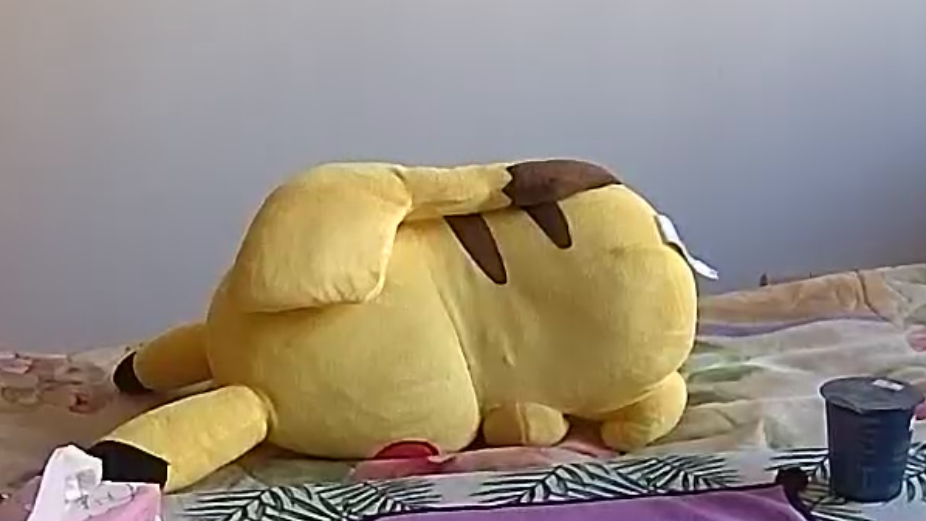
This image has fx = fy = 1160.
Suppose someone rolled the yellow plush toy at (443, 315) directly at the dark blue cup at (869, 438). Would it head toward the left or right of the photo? right
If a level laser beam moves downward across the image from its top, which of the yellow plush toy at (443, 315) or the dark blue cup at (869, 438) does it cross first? the yellow plush toy
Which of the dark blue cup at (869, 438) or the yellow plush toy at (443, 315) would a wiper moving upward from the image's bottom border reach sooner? the dark blue cup
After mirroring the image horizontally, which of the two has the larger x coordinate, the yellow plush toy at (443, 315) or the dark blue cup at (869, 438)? the yellow plush toy
